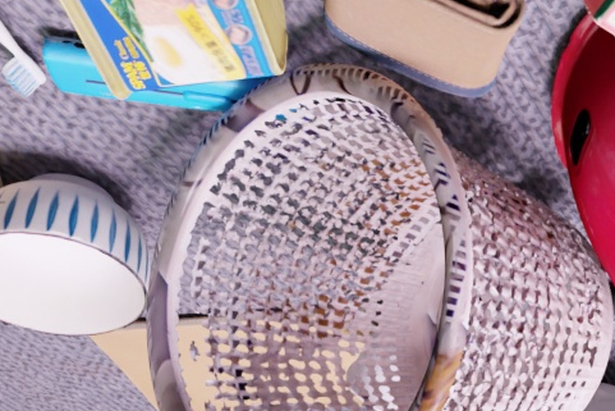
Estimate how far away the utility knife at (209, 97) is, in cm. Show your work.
Opposite edges: (44, 41), (257, 87)
Physical size parallel to the image plane ≈ 11.7 cm
Apparent size = √((257 − 44)² + (87 − 41)²) = 218 px
Focal length ≈ 1170 px
Distance from the camera = focal length × physical size ÷ apparent size = 1170 × 11.7 ÷ 218 = 62.8 cm
